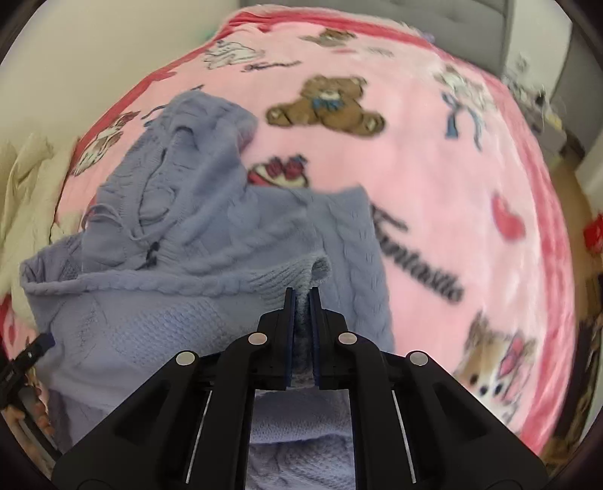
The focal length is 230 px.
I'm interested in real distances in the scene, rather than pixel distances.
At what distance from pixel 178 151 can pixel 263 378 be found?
0.325 meters

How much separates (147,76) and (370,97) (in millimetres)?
795

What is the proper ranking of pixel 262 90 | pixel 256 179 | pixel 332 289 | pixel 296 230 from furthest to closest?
pixel 262 90 → pixel 256 179 → pixel 296 230 → pixel 332 289

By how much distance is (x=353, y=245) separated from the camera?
0.185 metres

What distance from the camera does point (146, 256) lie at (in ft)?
0.740

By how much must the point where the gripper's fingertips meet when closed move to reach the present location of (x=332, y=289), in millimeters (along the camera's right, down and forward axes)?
(25, 4, 52)

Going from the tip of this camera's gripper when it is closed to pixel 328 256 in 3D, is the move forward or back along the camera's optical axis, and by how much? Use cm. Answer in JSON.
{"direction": "forward", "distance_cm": 5.5}

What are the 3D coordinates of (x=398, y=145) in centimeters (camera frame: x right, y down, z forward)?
(14.2, -13.5, 29.5)

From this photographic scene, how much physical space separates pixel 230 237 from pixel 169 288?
0.081 metres

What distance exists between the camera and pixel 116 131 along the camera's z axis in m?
0.406

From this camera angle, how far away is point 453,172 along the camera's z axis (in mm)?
268

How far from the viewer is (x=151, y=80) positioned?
537mm

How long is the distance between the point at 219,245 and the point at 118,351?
0.150m

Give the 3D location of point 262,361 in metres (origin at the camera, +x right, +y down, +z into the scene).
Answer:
(-0.012, 0.040, 0.067)

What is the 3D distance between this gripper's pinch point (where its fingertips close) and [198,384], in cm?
8.0

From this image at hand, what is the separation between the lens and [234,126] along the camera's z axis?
285mm

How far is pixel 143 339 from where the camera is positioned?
0.466 ft

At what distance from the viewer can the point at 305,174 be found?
278mm

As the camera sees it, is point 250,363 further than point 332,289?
No

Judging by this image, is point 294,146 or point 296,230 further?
point 294,146

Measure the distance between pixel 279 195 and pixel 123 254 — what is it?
208mm

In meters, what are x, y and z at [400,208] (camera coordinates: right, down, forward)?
(0.115, -0.034, 0.246)

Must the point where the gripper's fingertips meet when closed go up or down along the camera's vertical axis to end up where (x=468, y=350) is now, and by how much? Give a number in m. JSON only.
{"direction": "down", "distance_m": 0.077}

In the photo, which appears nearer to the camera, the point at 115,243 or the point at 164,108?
the point at 115,243

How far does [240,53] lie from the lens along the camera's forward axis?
567mm

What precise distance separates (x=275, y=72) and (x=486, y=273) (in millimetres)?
571

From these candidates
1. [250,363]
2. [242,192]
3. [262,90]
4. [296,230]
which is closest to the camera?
[250,363]
